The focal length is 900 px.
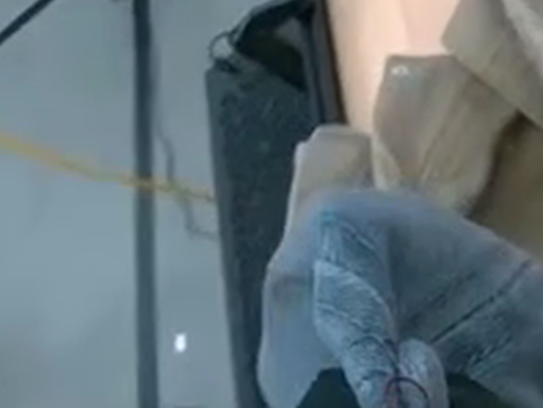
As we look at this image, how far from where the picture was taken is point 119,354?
2.159 meters

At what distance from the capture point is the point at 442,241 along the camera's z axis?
121 mm

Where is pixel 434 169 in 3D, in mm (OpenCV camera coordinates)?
(72, -15, 395)

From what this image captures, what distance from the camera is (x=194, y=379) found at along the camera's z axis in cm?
195.1

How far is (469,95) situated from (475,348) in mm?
307

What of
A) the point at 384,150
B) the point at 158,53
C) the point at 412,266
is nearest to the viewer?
the point at 412,266

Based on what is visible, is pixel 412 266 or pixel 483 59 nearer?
pixel 412 266

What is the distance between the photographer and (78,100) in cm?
276.2

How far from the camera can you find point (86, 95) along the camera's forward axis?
2.750 m

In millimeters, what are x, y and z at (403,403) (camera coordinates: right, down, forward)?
(14, 21, 92)

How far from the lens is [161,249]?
7.229ft

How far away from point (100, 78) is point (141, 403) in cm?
109.6

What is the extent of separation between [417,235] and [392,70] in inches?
12.33

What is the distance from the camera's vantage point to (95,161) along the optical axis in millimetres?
2572

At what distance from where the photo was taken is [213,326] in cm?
197.3

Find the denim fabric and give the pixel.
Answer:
(420, 337)

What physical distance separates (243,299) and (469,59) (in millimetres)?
704
